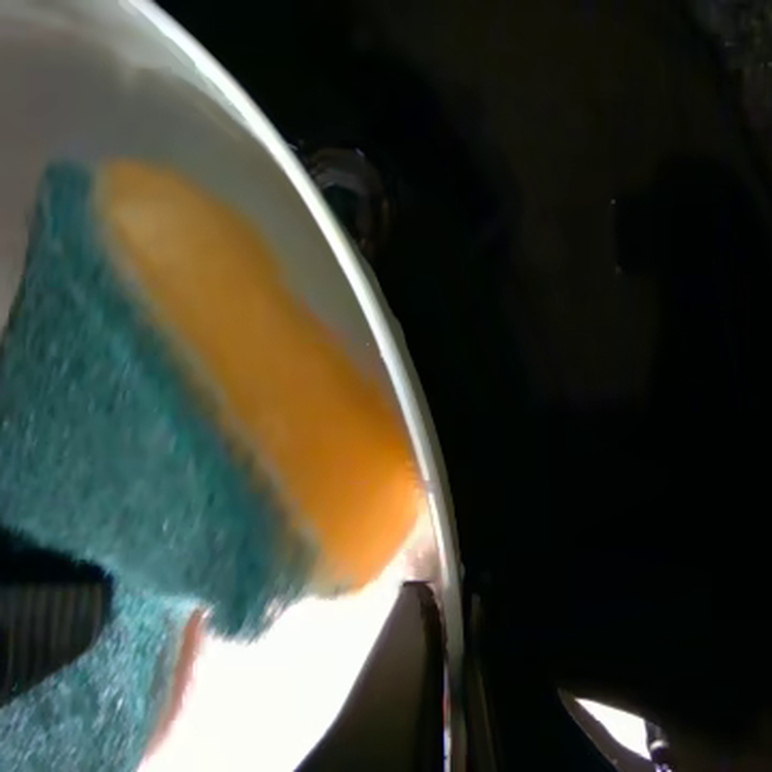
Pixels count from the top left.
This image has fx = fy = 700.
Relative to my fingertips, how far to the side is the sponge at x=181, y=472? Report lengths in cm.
Maybe 2.8 cm to the left.
